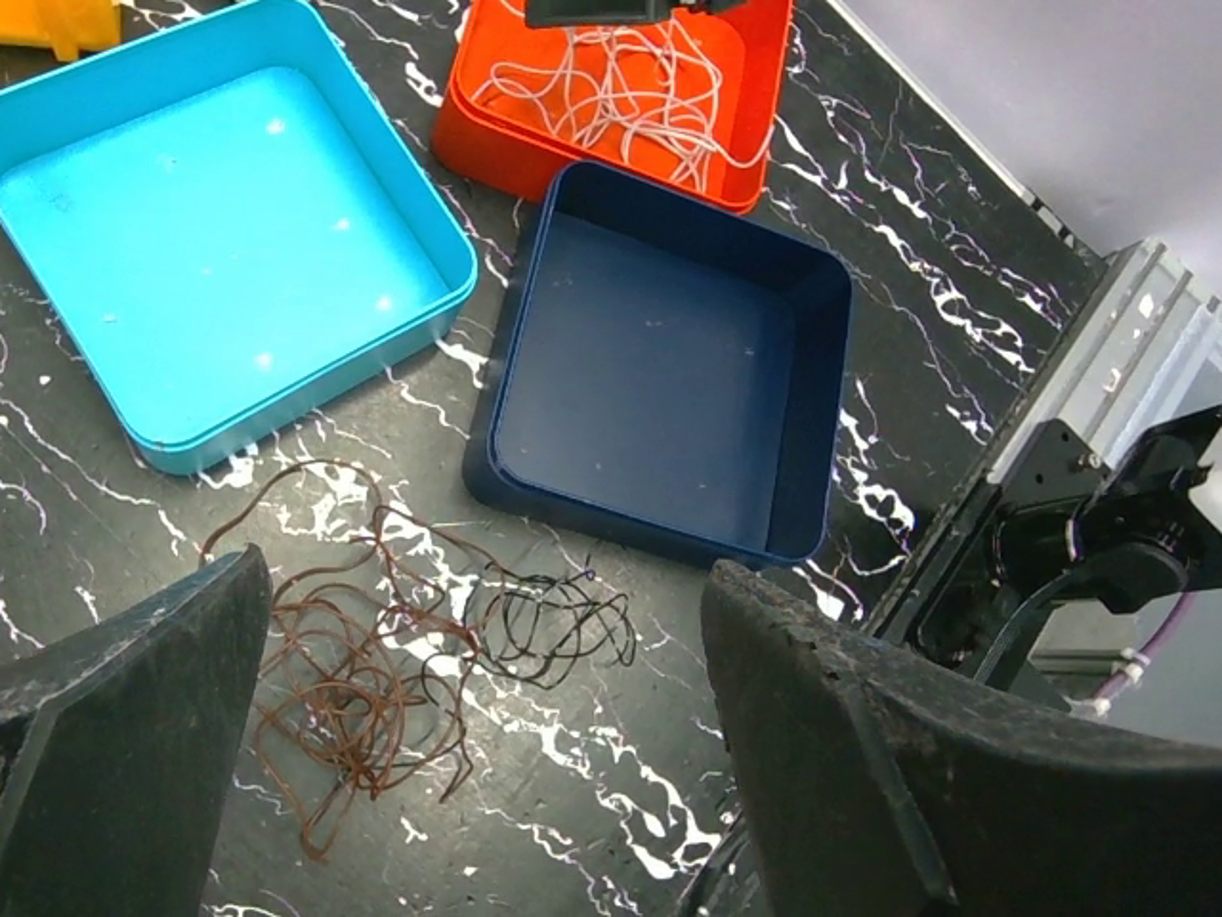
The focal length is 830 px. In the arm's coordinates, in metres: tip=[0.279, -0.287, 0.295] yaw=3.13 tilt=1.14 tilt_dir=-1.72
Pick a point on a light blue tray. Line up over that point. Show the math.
Light blue tray: pixel (228, 220)
Spot straight below the gripper: (333, 633)
Error right in the image ≈ -0.064 m
Error up in the image ≈ 0.214 m
Image right, in the arm's axes = (cos(yaw), sin(yaw)) = (cos(3.13), sin(3.13)) = (-1.000, 0.012)
Image up, in the arm's axes = (-sin(yaw), cos(yaw)) = (-0.012, -1.000)
Move = error right × image right + error up × image up = -0.064 × (-1.000, 0.012) + 0.214 × (-0.012, -1.000) = (0.061, -0.215) m
Target = tip + move = (0.279, -0.287) + (0.061, -0.215) = (0.340, -0.502) m
Length of the move = √(0.061² + (-0.215)²) = 0.223 m
Lined up to begin with (within 0.02 m)? 0.223 ≥ 0.02, so no
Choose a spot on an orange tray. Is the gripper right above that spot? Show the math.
Orange tray: pixel (497, 144)
Spot straight below the gripper: (333, 633)
Error right in the image ≈ 0.072 m
Error up in the image ≈ 0.258 m
Image right, in the arm's axes = (cos(yaw), sin(yaw)) = (cos(3.13), sin(3.13)) = (-1.000, 0.012)
Image up, in the arm's axes = (-sin(yaw), cos(yaw)) = (-0.012, -1.000)
Move = error right × image right + error up × image up = 0.072 × (-1.000, 0.012) + 0.258 × (-0.012, -1.000) = (-0.075, -0.257) m
Target = tip + move = (0.279, -0.287) + (-0.075, -0.257) = (0.204, -0.544) m
Length of the move = √((-0.075)² + (-0.257)²) = 0.268 m
Lined up (within 0.02 m)? 0.268 ≥ 0.02, so no
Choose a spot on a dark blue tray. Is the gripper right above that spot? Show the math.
Dark blue tray: pixel (655, 421)
Spot straight below the gripper: (333, 633)
Error right in the image ≈ 0.178 m
Error up in the image ≈ 0.122 m
Image right, in the arm's axes = (cos(yaw), sin(yaw)) = (cos(3.13), sin(3.13)) = (-1.000, 0.012)
Image up, in the arm's axes = (-sin(yaw), cos(yaw)) = (-0.012, -1.000)
Move = error right × image right + error up × image up = 0.178 × (-1.000, 0.012) + 0.122 × (-0.012, -1.000) = (-0.179, -0.120) m
Target = tip + move = (0.279, -0.287) + (-0.179, -0.120) = (0.100, -0.407) m
Length of the move = √((-0.179)² + (-0.120)²) = 0.216 m
Lined up (within 0.02 m)? 0.216 ≥ 0.02, so no
